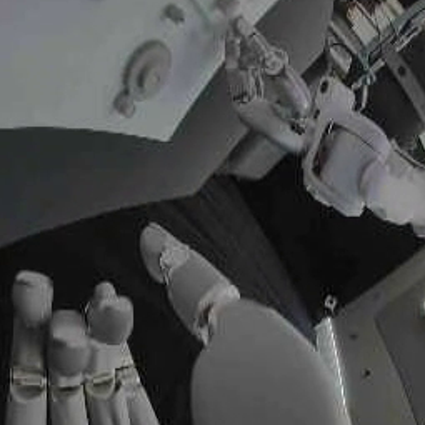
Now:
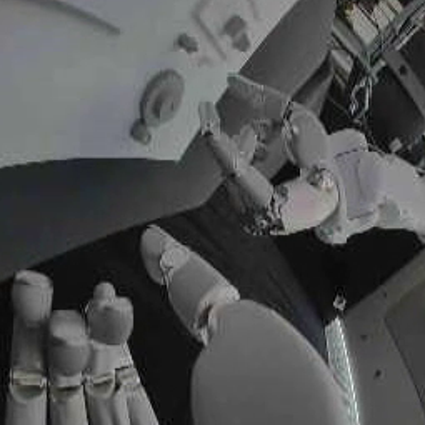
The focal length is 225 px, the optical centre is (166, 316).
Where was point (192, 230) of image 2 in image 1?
[182, 218]
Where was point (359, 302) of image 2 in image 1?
[349, 302]
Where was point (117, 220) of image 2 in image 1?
[102, 201]
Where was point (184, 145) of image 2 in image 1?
[173, 125]
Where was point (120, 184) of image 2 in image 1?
[105, 160]
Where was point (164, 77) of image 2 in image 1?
[150, 48]
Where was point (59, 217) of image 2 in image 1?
[39, 191]
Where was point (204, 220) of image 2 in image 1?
[194, 209]
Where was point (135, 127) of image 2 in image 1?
[119, 99]
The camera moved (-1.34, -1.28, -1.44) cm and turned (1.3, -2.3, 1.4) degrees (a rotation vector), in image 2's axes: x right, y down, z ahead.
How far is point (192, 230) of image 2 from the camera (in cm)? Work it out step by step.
Same point in image 1: (182, 218)
Lens distortion: too large to triangulate
Estimated depth ≈ 179.2 cm
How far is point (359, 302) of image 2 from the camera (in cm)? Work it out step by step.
Same point in image 1: (349, 302)
Lens distortion: too large to triangulate
Estimated depth ≈ 379.8 cm
